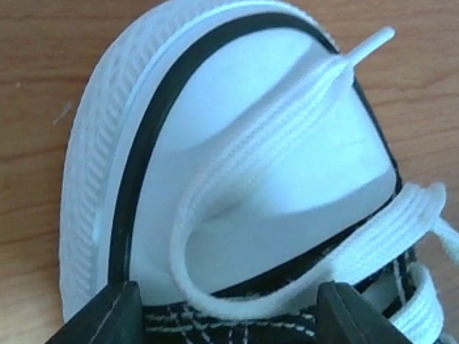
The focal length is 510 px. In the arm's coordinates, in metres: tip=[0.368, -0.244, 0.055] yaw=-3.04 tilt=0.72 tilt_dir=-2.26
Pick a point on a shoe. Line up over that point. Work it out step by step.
Shoe: at (233, 182)
Where the gripper would land: (230, 313)
Gap right in the image ≈ 0.000 m
Gap up in the image ≈ 0.025 m
Image right, in the arm's axes = (cos(yaw), sin(yaw)) = (cos(-3.04), sin(-3.04)) = (-0.995, -0.101)
Image up, in the arm's axes = (-sin(yaw), cos(yaw)) = (0.101, -0.995)
Move = gap right · image right + gap up · image up = 0.000 · (-0.995, -0.101) + 0.025 · (0.101, -0.995) = (0.003, -0.025) m
New position = tip + move = (0.368, -0.244) + (0.003, -0.025) = (0.371, -0.269) m
Distance to move = √(0.003² + (-0.025)²) = 0.025 m
Lined up to begin with (within 0.02 m)? 0.025 ≥ 0.02, so no
